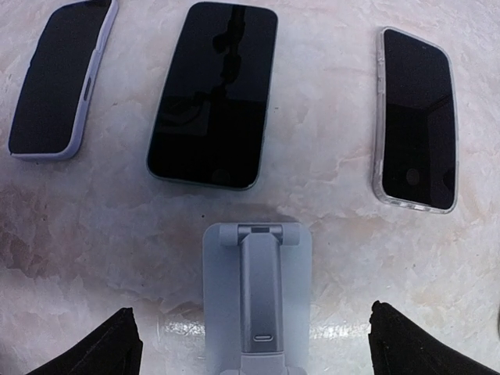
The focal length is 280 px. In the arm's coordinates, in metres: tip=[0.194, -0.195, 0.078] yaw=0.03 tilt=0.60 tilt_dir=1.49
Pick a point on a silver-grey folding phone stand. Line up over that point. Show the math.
Silver-grey folding phone stand: pixel (258, 265)
Going straight down, the gripper lands at: (248, 300)
Gap right in the image ≈ 0.006 m
Gap up in the image ≈ 0.017 m
Image right, in the arm's axes = (cos(yaw), sin(yaw)) = (cos(0.03), sin(0.03)) = (1.000, 0.030)
Image up, in the arm's axes = (-sin(yaw), cos(yaw)) = (-0.030, 1.000)
Move = gap right * image right + gap up * image up = 0.006 * (1.000, 0.030) + 0.017 * (-0.030, 1.000) = (0.005, 0.017) m
New position = tip + move = (0.194, -0.195) + (0.005, 0.017) = (0.199, -0.178) m
Length of the move = sqrt(0.005^2 + 0.017^2) = 0.018 m
Lined up to begin with (within 0.02 m)? 0.018 < 0.02, so yes
